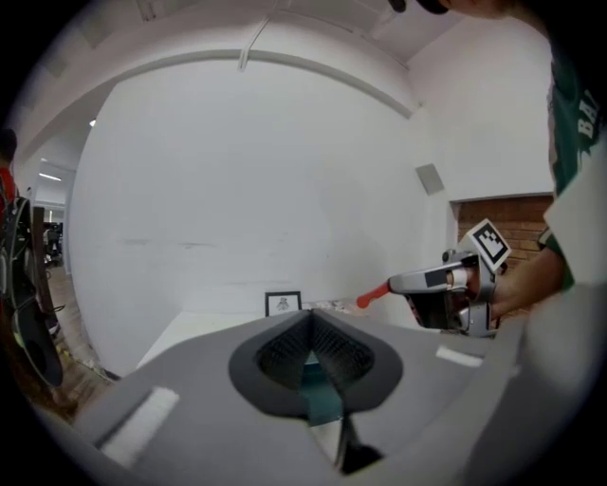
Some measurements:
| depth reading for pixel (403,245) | 78.9cm |
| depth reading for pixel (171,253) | 44.9cm |
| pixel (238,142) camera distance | 49.9cm |
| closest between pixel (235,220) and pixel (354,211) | pixel (235,220) |
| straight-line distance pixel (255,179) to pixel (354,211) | 47.3cm |
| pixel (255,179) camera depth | 53.4cm |
